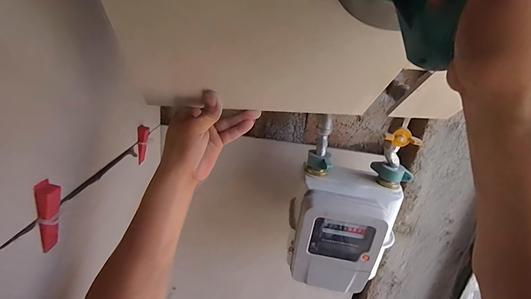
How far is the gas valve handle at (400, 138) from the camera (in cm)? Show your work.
Endpoints: (384, 135), (422, 142)
Actual span ≈ 6.3 cm
Span in pixels = sqrt((422 - 384)^2 + (142 - 135)^2) = 39 px
Focal length ≈ 300 px
Depth = focal length * actual span / span in pixels = 300 * 6.3 / 39 = 48.5 cm
